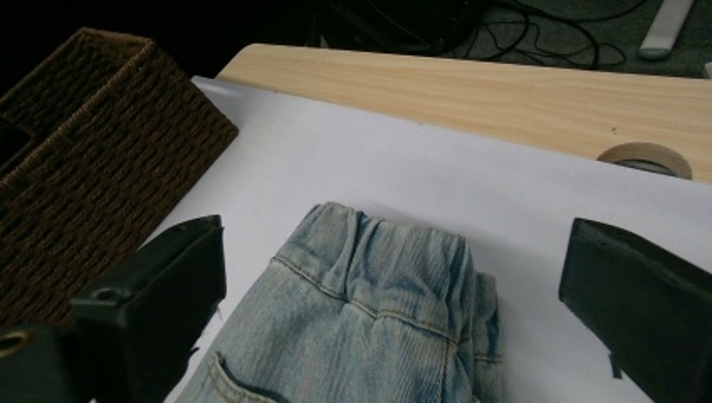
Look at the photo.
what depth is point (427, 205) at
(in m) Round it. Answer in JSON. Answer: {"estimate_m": 0.25}
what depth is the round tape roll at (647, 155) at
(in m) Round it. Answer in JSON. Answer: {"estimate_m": 0.24}
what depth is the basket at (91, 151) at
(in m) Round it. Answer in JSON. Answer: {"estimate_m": 0.31}
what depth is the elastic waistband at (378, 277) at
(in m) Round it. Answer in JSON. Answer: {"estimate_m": 0.17}
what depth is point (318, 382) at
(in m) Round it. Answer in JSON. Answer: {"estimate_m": 0.19}
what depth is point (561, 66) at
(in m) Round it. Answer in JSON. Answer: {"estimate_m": 1.15}
